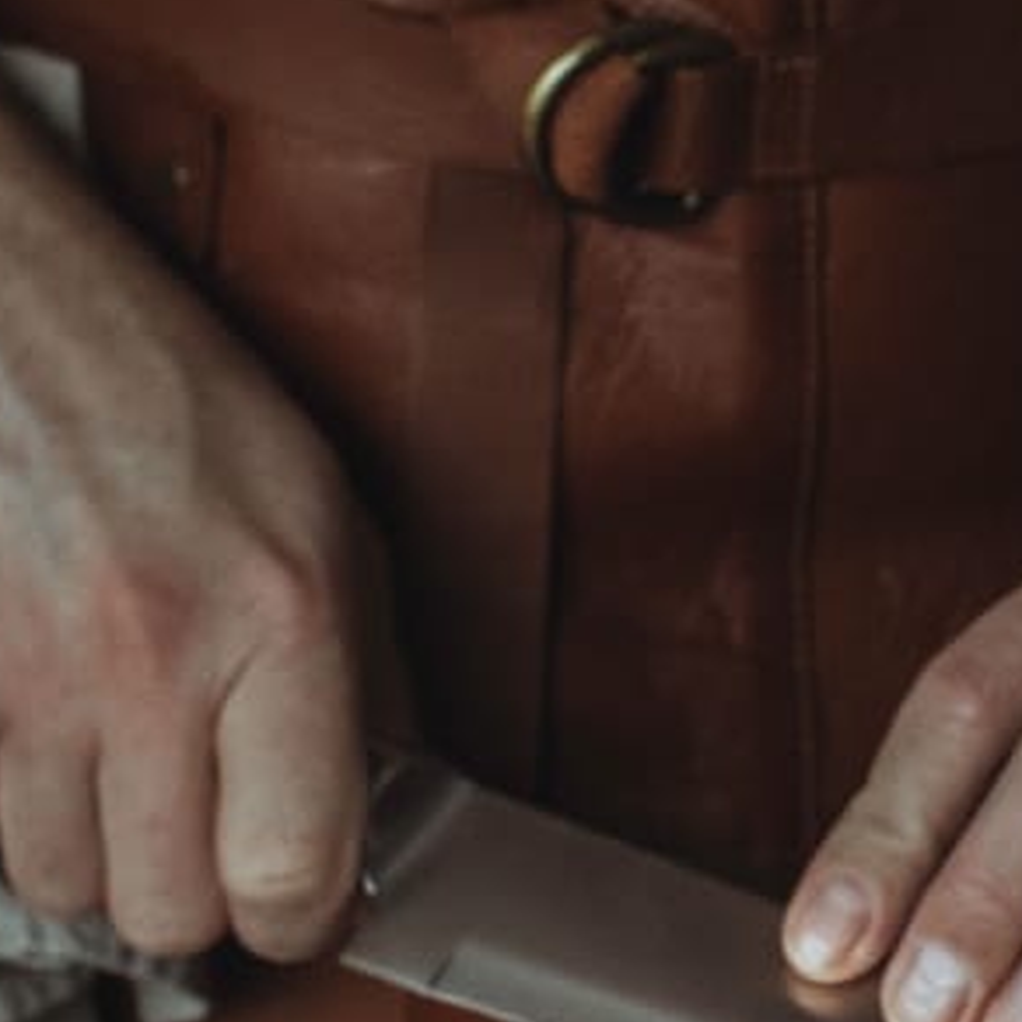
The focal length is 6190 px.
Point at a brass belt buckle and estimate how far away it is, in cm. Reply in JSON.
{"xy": [649, 61], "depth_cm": 113.2}
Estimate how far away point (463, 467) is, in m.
1.17
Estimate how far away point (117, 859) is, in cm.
110.9
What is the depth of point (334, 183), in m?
1.16
